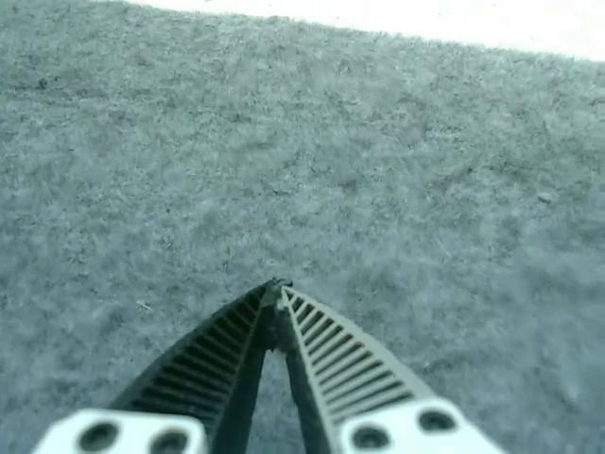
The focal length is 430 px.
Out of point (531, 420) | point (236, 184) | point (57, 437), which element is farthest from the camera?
point (236, 184)

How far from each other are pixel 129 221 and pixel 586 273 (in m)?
0.19

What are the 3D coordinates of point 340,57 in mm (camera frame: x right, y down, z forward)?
(19, -83, 209)

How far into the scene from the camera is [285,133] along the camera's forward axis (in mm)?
192

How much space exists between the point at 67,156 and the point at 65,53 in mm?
58

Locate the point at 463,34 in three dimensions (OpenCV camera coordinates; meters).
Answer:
(0.081, -0.096, 0.215)

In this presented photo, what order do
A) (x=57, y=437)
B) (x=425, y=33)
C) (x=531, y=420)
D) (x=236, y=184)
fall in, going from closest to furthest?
(x=57, y=437) < (x=531, y=420) < (x=236, y=184) < (x=425, y=33)

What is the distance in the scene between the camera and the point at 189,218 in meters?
0.18

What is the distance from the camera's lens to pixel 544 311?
0.17 metres

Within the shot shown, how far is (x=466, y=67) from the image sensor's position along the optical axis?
0.21 meters

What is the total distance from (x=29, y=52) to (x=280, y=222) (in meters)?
0.15

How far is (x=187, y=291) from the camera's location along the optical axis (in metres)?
0.17

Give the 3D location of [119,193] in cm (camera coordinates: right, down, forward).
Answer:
(-7.7, -1.4, 18.1)

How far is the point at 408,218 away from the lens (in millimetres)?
178

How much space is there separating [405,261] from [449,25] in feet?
0.42

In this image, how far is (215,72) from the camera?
204 mm

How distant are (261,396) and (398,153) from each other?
115mm

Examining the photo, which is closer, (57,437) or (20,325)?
(57,437)

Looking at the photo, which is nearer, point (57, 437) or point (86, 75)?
point (57, 437)

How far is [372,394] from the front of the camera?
85 mm

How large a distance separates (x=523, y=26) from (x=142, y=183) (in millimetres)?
202

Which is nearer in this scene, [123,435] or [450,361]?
[123,435]

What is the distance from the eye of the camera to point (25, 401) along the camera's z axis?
152mm
